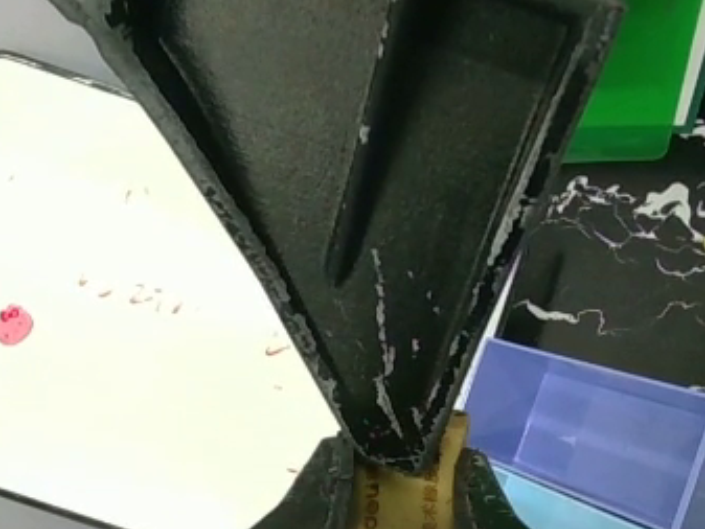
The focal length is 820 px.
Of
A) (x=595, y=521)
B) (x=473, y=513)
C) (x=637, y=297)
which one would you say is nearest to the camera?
(x=473, y=513)

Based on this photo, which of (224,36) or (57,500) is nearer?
(224,36)

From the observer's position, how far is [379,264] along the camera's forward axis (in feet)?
0.39

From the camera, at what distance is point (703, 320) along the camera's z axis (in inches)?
19.15

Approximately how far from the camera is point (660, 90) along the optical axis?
56.3 centimetres

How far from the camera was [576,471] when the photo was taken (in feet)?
1.68

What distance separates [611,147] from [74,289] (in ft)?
1.29

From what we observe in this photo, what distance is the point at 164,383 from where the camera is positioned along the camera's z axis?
0.58 metres

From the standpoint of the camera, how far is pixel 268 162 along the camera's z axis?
0.12 metres

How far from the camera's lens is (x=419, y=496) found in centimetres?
13.4

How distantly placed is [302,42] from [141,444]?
51.1 cm

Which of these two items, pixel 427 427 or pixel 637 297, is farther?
pixel 637 297

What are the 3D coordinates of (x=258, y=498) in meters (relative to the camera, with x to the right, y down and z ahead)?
(-0.065, 0.164, 0.563)

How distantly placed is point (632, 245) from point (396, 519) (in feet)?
1.48

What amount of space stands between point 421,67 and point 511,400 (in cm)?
45.8

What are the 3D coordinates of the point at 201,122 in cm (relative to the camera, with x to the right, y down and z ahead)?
(-2.0, -1.9, 11.7)

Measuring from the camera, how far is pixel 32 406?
0.58 m

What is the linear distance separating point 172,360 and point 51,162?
0.16 meters

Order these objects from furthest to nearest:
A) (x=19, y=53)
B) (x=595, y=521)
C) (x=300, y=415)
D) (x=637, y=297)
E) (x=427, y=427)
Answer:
(x=19, y=53) > (x=300, y=415) > (x=637, y=297) > (x=595, y=521) > (x=427, y=427)

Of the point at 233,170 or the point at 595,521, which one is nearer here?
the point at 233,170

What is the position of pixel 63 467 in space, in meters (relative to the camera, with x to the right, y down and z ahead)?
(-0.201, 0.143, 0.576)

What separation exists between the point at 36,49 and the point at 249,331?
26.8 cm

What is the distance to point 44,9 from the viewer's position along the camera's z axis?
64.4 cm
